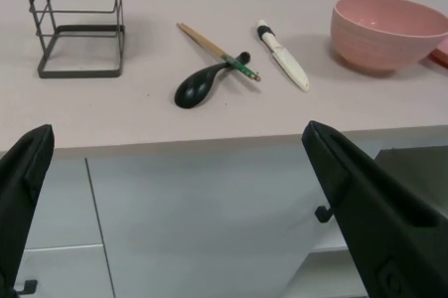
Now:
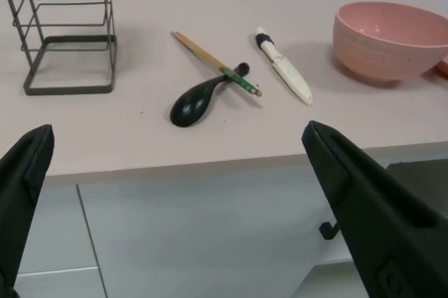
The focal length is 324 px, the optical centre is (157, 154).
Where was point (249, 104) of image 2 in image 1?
[249, 89]
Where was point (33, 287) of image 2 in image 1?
[40, 264]
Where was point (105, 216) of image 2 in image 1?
[111, 191]
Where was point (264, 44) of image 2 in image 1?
[265, 35]
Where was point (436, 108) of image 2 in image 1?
[427, 96]
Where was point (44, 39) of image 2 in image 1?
[56, 27]
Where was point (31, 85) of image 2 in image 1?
[44, 69]
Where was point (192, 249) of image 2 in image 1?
[192, 229]
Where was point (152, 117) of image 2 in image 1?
[157, 99]
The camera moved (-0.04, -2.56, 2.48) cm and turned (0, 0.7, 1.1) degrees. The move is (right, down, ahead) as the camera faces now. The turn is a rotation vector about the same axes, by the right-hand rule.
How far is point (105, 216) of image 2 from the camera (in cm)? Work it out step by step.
Match in image 1: (111, 191)
Lens distortion: small
Corrected for the turn = (111, 191) rotated by (0, -0.7, -1.1) degrees = (108, 192)
Shift in y = 192 - 216 = -24 px
Pixels from centre = 192 - 154 = 38 px
Depth = (focal length · move down - pixels from centre · move ahead) / shift = (324 · (-2.56) - 38 · 2.48) / (-24) = (-829.44 - 94.24) / (-24) = -923.68 / (-24) = 38.5 cm
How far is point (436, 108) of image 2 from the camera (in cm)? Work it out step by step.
Match in image 1: (427, 96)
Lens distortion: too large to triangulate
Estimated depth ≈ 39.8 cm
